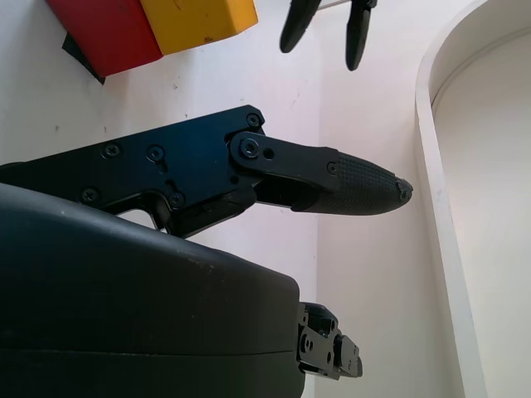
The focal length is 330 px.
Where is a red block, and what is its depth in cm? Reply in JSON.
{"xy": [104, 34], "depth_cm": 17.3}
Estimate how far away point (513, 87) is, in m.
0.836
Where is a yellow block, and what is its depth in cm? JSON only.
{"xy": [199, 18], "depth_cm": 16.2}
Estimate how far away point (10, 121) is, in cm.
14.8
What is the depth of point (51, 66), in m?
0.168
